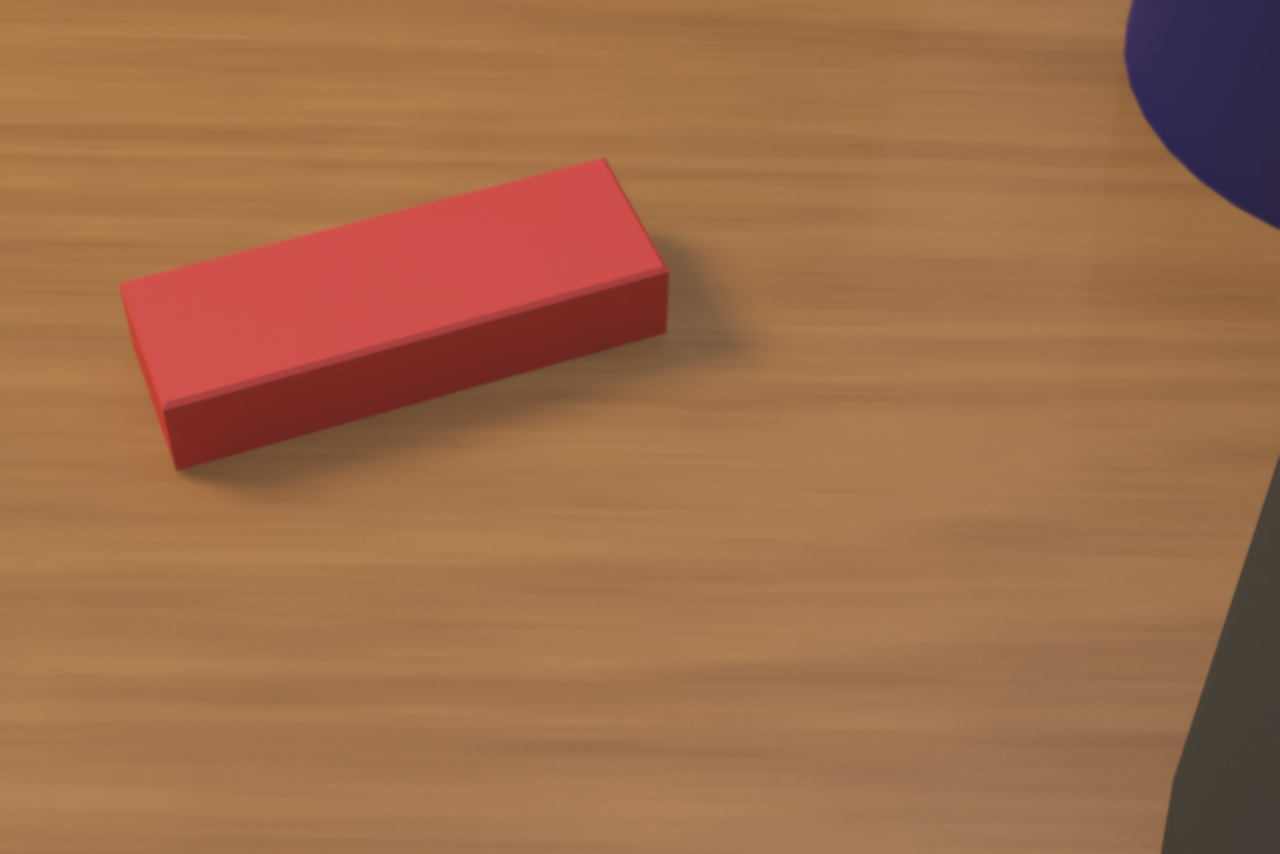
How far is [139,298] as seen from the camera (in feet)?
1.174

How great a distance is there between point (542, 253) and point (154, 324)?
0.063m

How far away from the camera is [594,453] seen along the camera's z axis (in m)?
0.360

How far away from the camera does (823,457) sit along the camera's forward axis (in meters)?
0.361

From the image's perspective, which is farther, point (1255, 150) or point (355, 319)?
point (1255, 150)

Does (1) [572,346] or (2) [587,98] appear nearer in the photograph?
(1) [572,346]

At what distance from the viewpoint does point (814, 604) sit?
34.2 centimetres

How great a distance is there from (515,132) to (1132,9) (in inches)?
4.66

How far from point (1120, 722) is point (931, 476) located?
5.2cm

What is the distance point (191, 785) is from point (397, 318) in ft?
0.267

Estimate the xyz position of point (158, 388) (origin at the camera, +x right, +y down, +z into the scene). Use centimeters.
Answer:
(-7.4, -0.6, 34.6)

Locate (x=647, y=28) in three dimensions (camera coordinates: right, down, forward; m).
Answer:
(0.001, -0.076, 0.428)

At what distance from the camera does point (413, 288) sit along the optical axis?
360 millimetres

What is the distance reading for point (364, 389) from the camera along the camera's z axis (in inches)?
14.09

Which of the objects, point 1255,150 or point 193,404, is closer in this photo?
point 193,404

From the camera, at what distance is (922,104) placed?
41.6 cm

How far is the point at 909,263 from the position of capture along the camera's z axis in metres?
0.389
